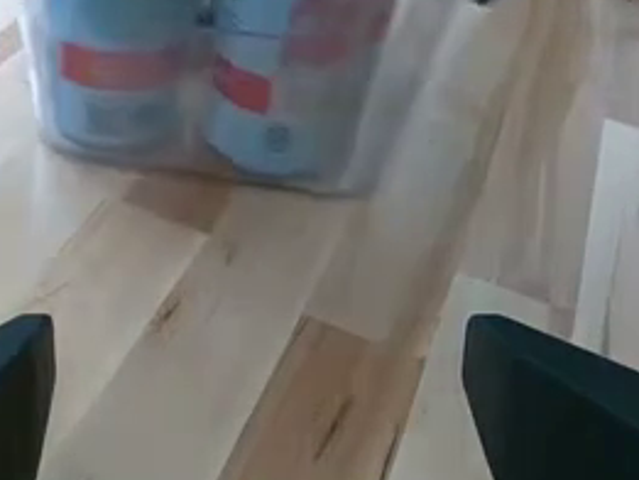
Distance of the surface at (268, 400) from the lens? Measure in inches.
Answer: 9.9 inches.
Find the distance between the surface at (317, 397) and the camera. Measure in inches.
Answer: 10.1 inches.
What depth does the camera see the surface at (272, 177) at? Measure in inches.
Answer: 12.7 inches.
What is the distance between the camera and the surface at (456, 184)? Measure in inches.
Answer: 13.8 inches.
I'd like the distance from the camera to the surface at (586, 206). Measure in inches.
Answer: 14.0 inches.
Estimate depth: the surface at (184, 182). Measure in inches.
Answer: 12.6 inches.
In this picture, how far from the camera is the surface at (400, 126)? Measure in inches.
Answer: 14.8 inches.
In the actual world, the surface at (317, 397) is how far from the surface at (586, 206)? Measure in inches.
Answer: 6.5 inches.
